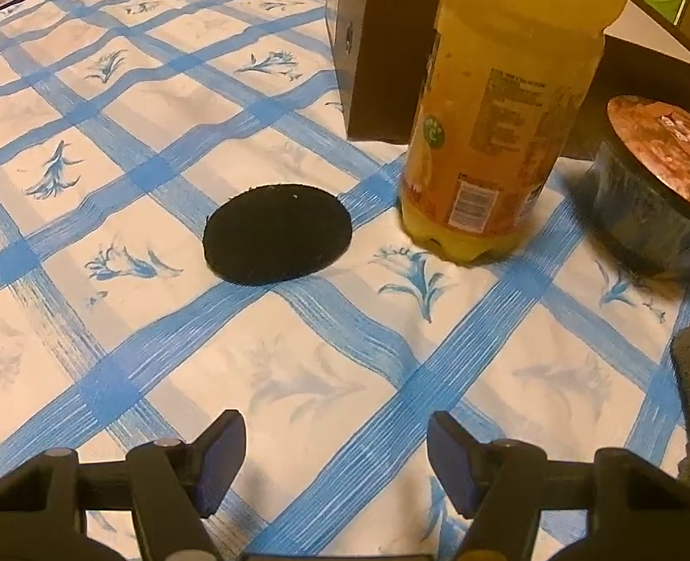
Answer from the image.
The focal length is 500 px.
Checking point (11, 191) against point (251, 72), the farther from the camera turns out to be point (251, 72).
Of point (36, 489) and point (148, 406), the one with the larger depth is point (148, 406).
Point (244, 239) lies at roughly 28.2 centimeters from the camera.
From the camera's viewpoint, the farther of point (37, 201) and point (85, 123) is point (85, 123).
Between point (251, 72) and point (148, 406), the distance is 31.1 centimeters.
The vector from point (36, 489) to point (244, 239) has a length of 21.6 centimeters.
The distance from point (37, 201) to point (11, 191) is 2.9 centimeters.
